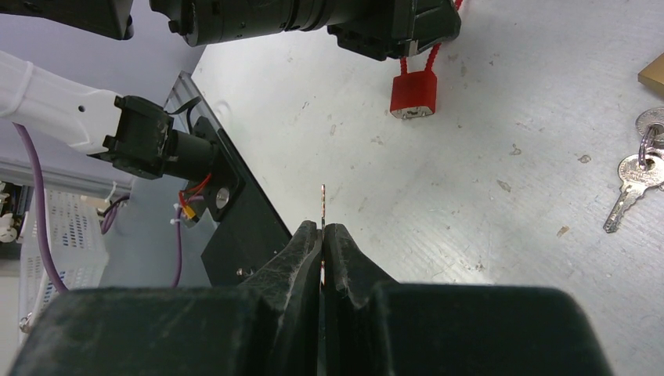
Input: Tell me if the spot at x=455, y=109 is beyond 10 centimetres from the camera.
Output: yes
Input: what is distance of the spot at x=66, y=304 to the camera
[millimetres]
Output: 33
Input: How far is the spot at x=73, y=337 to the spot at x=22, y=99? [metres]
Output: 0.39
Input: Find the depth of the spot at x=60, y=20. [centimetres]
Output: 15
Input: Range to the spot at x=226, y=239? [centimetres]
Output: 43
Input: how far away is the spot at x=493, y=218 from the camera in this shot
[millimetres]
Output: 218
